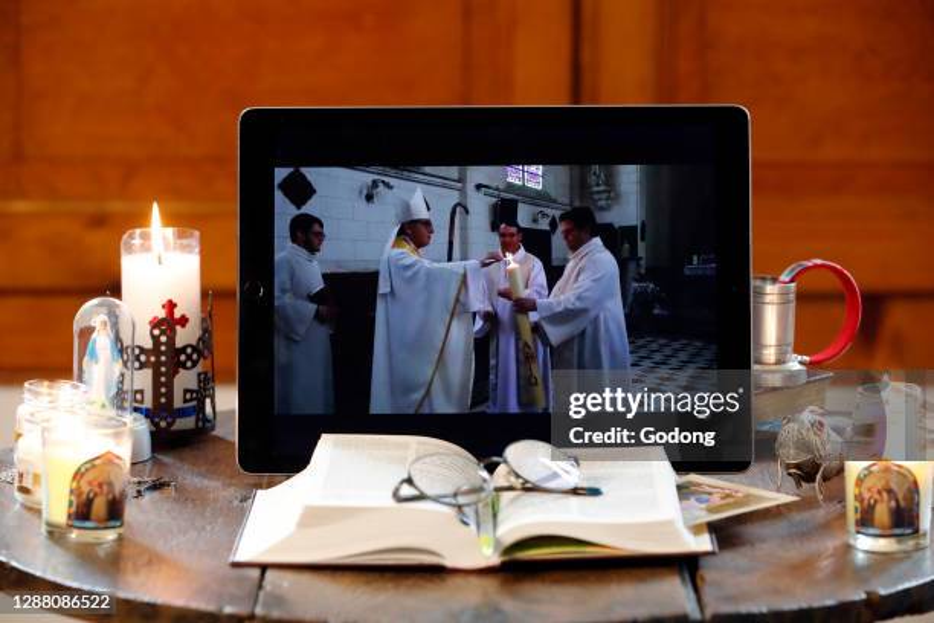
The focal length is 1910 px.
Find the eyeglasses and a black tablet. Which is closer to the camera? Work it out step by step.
Eyeglasses: at (479, 483), depth: about 101.1 cm
Black tablet: at (484, 316), depth: about 116.5 cm
Compare the depths: 101.1 < 116.5
Answer: eyeglasses
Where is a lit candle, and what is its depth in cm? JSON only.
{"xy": [164, 321], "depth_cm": 123.8}
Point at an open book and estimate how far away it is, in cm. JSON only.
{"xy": [437, 536], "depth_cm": 98.1}
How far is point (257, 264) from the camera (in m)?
1.162
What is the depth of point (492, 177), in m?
1.166
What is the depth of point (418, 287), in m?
1.163
